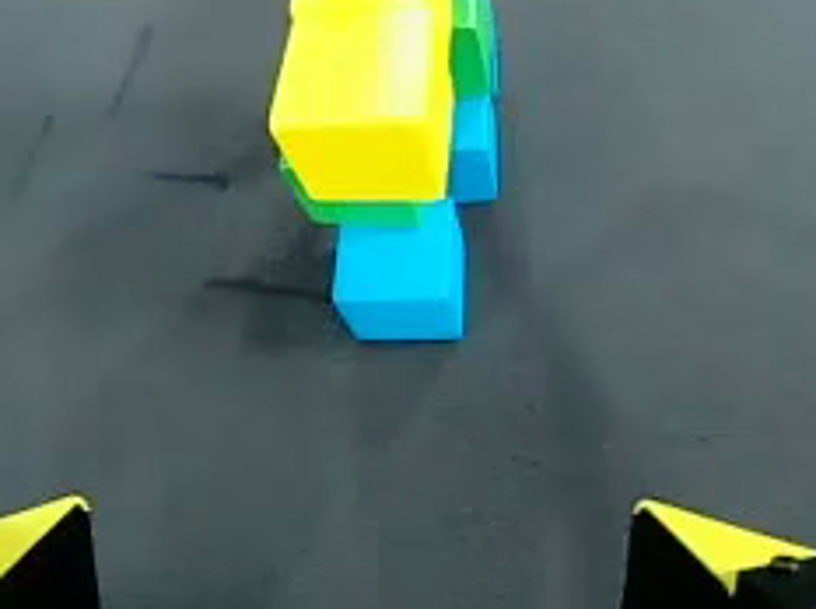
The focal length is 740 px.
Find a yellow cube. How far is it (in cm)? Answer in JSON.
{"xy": [365, 89], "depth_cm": 14.1}
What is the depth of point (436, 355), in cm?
20.6
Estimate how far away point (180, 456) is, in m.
0.210
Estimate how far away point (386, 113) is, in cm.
13.8
